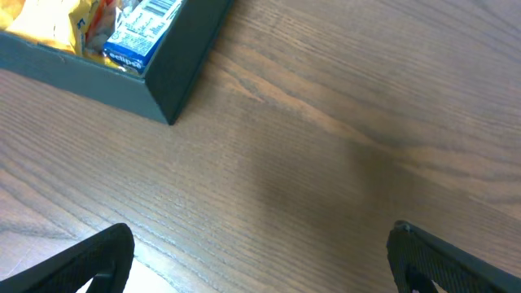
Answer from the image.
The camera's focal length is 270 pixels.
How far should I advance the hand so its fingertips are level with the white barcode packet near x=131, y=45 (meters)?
0.132 meters.

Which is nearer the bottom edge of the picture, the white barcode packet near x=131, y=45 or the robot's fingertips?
The robot's fingertips.

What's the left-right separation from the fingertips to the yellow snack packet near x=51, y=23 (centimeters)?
14.6 centimeters left.

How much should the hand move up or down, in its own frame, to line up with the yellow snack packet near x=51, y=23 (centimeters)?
7.3 centimeters up.

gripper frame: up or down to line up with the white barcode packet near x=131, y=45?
Up.

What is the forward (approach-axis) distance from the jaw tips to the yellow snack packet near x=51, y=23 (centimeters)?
13.0 centimeters.

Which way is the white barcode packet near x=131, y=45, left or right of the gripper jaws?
Left.

